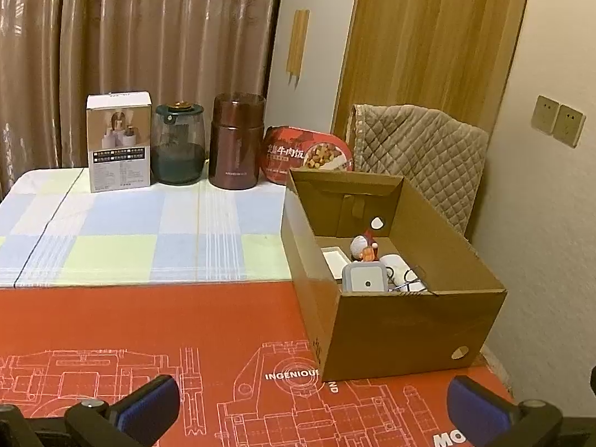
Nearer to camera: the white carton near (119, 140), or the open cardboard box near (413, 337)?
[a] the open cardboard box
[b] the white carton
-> [a]
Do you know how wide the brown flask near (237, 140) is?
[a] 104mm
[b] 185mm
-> [a]
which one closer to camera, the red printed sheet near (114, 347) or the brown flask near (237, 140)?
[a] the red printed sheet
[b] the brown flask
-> [a]
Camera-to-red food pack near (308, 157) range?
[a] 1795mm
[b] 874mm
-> [b]
